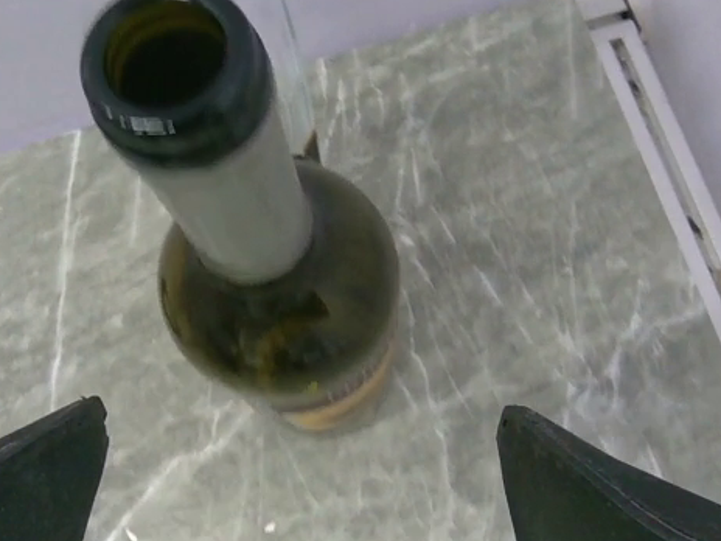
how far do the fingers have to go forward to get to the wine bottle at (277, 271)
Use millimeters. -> 33 mm
